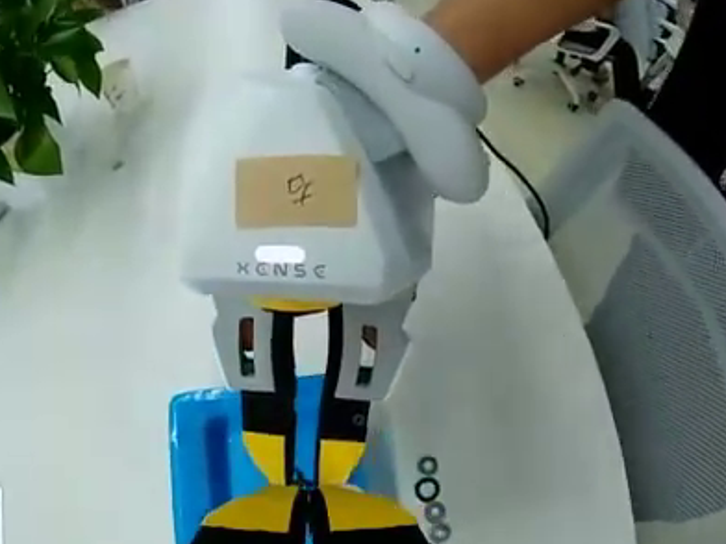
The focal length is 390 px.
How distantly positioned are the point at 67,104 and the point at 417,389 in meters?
0.854

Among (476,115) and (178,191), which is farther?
(178,191)

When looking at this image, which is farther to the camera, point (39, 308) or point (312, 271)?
point (39, 308)

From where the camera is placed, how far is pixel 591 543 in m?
0.214

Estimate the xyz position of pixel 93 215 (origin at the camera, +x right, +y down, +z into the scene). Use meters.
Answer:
(-0.329, -0.079, 0.399)

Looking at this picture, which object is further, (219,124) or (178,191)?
(178,191)

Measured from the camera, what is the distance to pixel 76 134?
0.517m

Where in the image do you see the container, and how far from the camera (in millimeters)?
[199, 459], 235 millimeters

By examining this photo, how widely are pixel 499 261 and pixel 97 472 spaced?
0.408m

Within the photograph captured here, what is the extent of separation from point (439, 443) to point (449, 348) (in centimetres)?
7.7

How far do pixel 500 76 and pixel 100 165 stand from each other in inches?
86.67

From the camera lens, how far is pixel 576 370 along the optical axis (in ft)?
0.975

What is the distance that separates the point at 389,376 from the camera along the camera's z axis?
0.161 meters

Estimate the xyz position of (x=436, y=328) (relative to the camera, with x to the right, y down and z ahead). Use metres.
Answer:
(0.061, 0.046, 0.320)

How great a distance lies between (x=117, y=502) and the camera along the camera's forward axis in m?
0.225

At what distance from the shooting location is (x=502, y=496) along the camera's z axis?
0.242 m

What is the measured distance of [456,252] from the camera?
14.30 inches

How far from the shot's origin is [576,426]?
270mm
